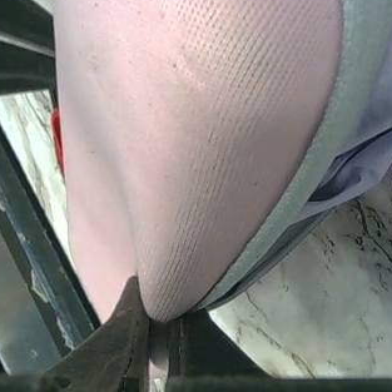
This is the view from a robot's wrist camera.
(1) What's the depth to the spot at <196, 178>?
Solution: 8.7 cm
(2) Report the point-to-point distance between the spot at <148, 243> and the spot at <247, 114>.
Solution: 3.6 cm
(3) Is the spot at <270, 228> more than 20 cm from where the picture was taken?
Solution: No
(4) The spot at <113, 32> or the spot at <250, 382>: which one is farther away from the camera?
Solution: The spot at <113, 32>
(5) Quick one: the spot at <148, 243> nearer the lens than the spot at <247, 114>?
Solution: No
